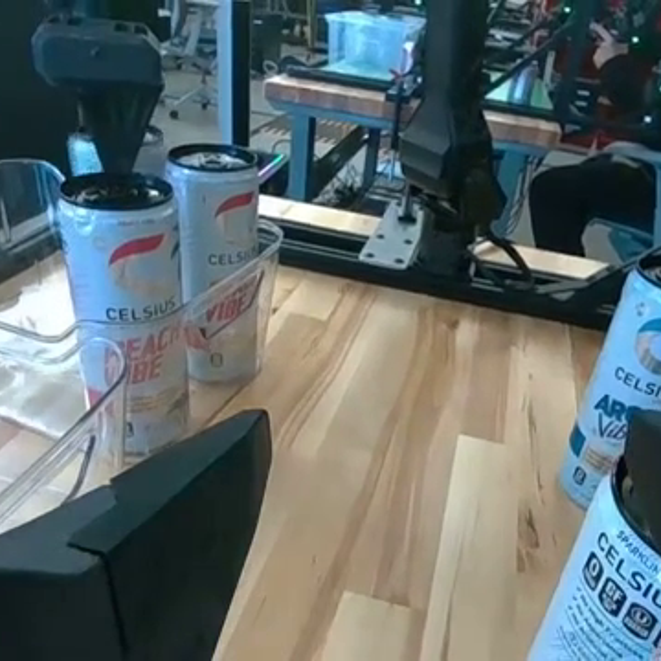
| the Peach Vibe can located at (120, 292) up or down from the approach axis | down |
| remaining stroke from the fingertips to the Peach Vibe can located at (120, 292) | 7.4 inches |
